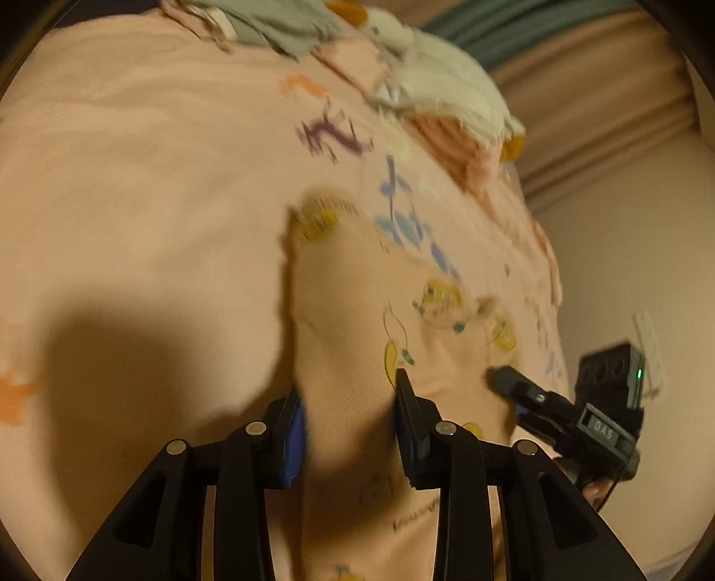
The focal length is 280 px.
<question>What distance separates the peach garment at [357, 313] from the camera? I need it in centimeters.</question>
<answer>11.3 cm</answer>
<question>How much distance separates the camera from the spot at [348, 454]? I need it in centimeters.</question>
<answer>8.7 cm</answer>
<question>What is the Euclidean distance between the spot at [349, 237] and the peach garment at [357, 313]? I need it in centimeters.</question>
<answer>4.6 cm</answer>
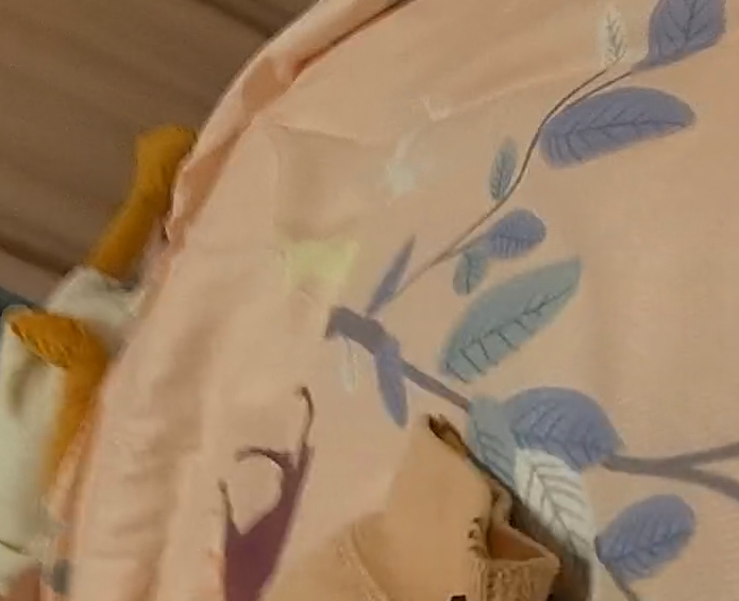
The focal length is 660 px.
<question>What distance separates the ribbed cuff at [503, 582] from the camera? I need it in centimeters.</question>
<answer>10.3 cm</answer>
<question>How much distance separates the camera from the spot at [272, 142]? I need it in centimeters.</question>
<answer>43.7 cm</answer>
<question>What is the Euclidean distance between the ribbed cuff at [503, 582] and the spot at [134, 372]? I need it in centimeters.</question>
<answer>42.7 cm</answer>
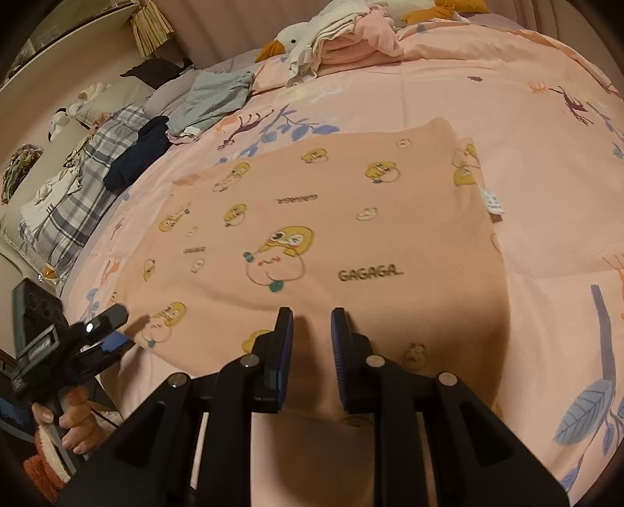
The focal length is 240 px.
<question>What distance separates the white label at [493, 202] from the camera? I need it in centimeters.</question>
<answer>12.0 cm</answer>
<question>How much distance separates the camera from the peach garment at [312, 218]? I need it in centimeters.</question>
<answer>16.2 cm</answer>
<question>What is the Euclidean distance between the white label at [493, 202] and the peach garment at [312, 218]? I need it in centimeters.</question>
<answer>12.5 cm</answer>
